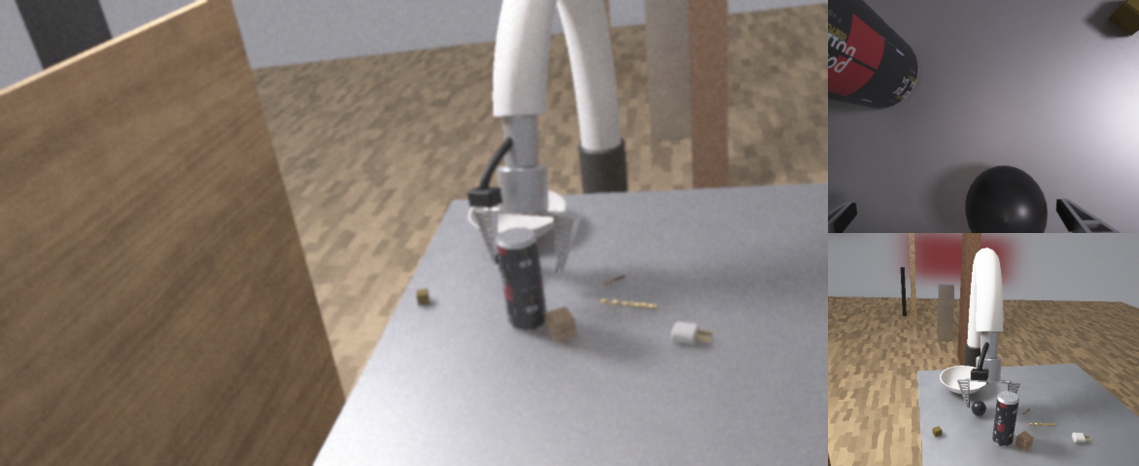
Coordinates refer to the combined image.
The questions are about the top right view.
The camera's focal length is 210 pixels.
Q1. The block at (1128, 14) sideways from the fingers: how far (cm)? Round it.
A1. 10 centimeters right.

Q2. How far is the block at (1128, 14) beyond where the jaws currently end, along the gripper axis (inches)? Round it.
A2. 1 inch.

